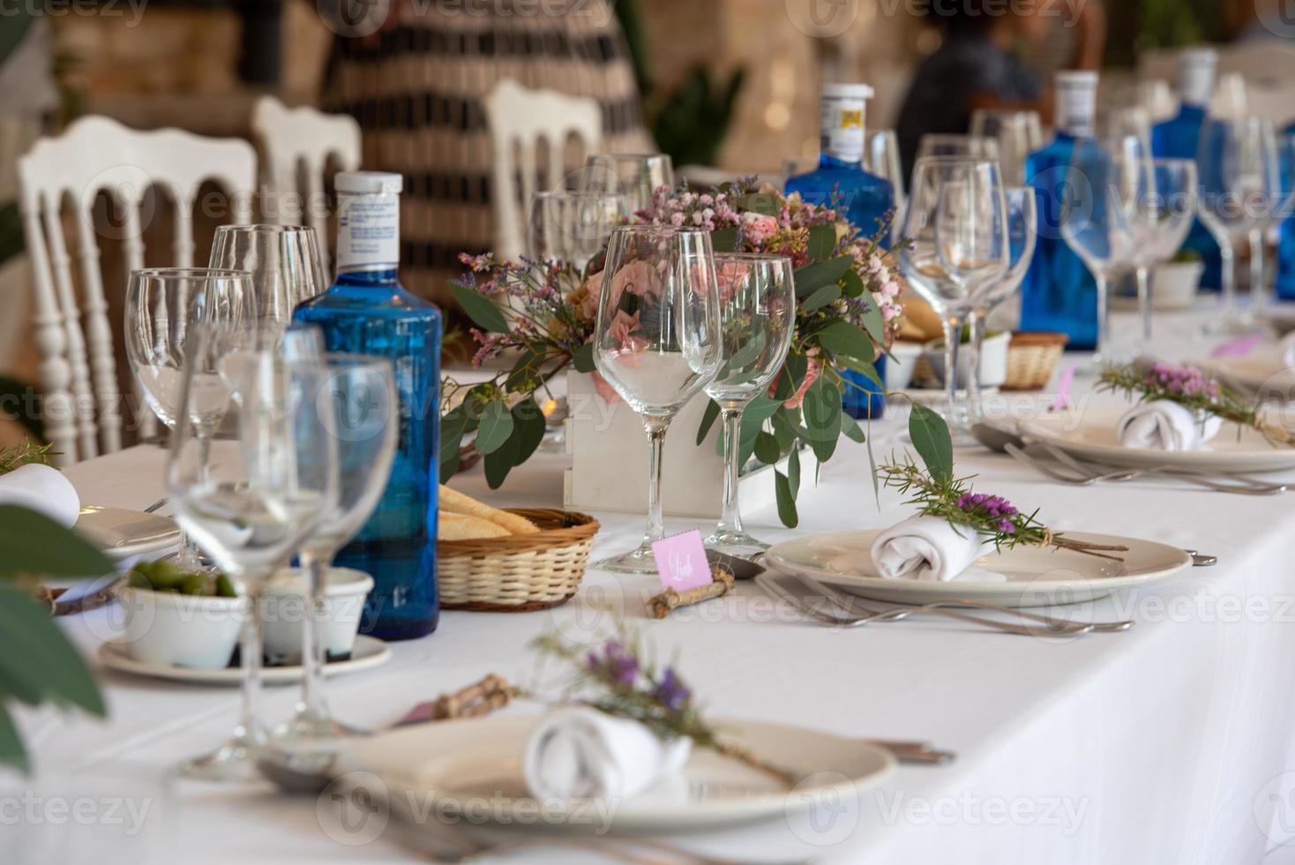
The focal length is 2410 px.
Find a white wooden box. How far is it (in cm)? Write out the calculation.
Position in the image: (625, 462)
Opposite edges: (569, 438), (807, 479)
Size in the image = sqrt((807 - 569)**2 + (479 - 438)**2) = 242 px
True size ~ 18.7 cm
Distance from the camera = focal length * true size / size in the image = 2410 * 18.7 / 242 = 186.2 cm
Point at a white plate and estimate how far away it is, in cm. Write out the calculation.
Position in the image: (657, 808)
Opposite edges: (354, 762), (879, 781)
Size in the image = sqrt((879 - 354)**2 + (781 - 762)**2) = 525 px
True size ~ 25.9 cm
Distance from the camera = focal length * true size / size in the image = 2410 * 25.9 / 525 = 118.9 cm
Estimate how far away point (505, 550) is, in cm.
151.0
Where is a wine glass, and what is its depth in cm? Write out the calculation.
Position in the image: (255, 498)
Opposite edges: (235, 777), (263, 349)
Size in the image = sqrt((263 - 235)**2 + (777 - 349)**2) = 429 px
True size ~ 21.1 cm
Distance from the camera = focal length * true size / size in the image = 2410 * 21.1 / 429 = 118.5 cm
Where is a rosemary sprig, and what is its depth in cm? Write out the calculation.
Position in the image: (979, 510)
Opposite edges: (879, 471), (1122, 560)
Size in the image = sqrt((1122 - 879)**2 + (560 - 471)**2) = 259 px
True size ~ 17.1 cm
Distance from the camera = focal length * true size / size in the image = 2410 * 17.1 / 259 = 159.1 cm
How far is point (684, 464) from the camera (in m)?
1.839
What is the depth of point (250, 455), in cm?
117.9
